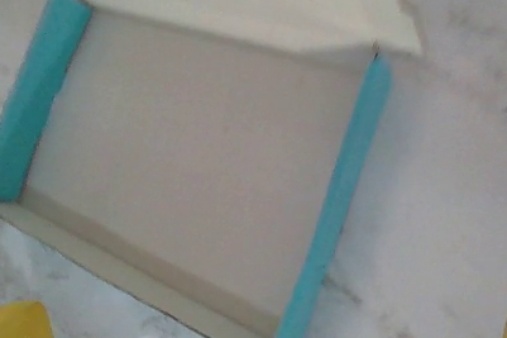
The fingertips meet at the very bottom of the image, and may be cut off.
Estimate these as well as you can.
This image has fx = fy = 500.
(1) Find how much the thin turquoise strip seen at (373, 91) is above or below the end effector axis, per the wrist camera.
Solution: up 0.1 in
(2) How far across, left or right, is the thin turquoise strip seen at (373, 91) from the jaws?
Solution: right 1.5 in
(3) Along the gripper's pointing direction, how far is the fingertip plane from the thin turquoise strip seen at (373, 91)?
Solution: roughly 5.0 in
